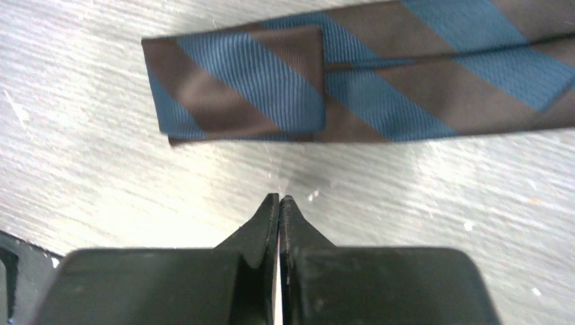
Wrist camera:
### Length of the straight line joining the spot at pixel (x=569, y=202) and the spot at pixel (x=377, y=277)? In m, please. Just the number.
0.157

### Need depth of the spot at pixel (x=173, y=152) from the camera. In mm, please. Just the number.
169

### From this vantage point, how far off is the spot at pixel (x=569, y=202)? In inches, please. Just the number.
5.2

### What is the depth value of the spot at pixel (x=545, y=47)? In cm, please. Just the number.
11.4

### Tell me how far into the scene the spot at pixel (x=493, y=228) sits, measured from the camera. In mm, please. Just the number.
143

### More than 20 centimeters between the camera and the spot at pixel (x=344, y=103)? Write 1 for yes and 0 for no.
0

